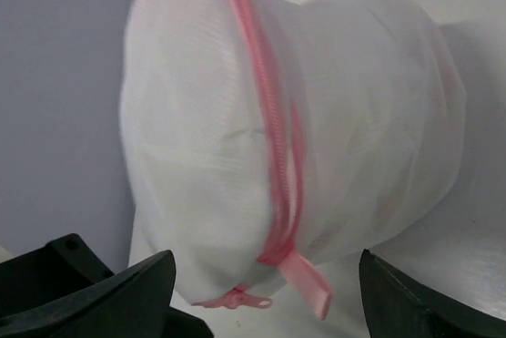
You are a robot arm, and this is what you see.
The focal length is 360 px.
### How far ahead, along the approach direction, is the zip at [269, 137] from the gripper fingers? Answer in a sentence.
The zip at [269, 137] lies ahead of the gripper tips, along the gripper axis, by 11 millimetres.

